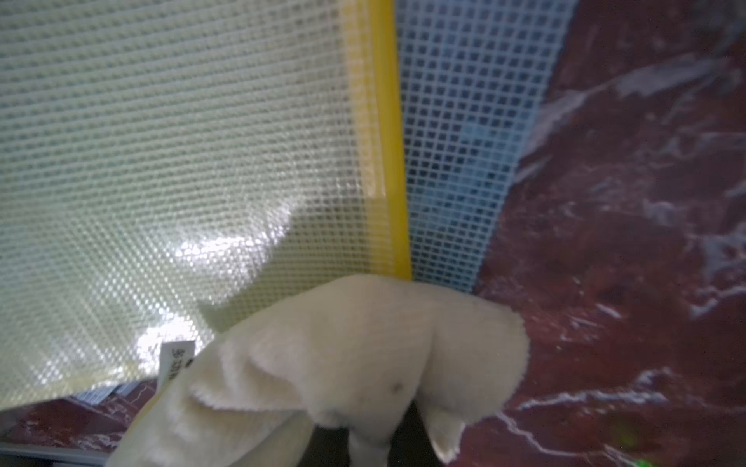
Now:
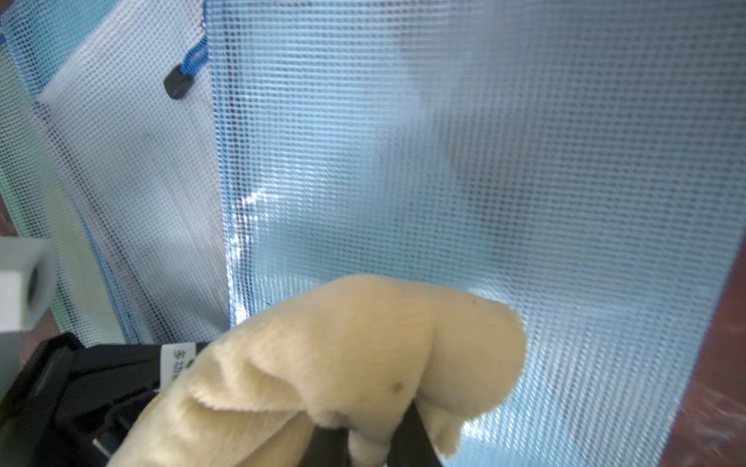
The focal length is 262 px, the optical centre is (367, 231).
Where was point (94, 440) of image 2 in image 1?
out of view
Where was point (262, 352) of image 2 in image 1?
moved
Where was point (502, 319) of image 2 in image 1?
moved
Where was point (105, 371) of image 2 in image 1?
moved
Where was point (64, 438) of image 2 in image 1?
out of view
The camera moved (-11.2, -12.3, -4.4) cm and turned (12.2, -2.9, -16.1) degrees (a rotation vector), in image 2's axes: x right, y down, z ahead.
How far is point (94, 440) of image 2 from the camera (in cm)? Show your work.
Match in image 1: out of view, so can't triangulate
Depth by eye ≈ 13.9 cm
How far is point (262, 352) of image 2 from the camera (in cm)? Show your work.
Match in image 1: it moved, so can't triangulate
Depth by eye ≈ 7.4 cm
